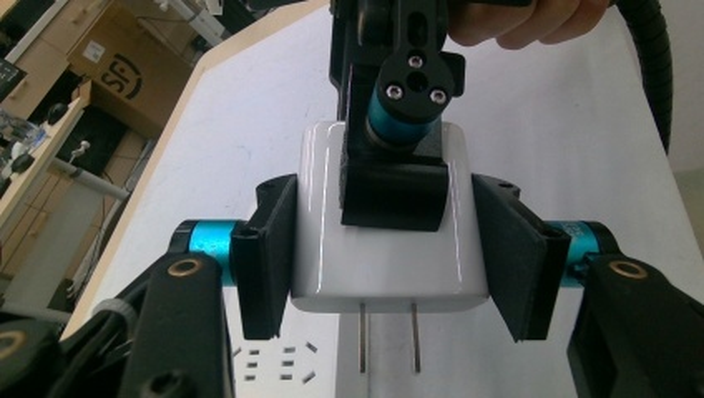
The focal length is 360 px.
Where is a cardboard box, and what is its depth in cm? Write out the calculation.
Location: (138, 73)
Opposite edges: (101, 106), (159, 43)
Span in pixels = √((159 − 101)² + (106 − 43)²) = 86 px
True span ≈ 56.6 cm
Distance = focal length × true span / span in pixels = 360 × 56.6 / 86 = 236.9 cm
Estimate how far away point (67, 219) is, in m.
1.57
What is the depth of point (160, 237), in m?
0.38
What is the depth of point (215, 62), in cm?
60.1
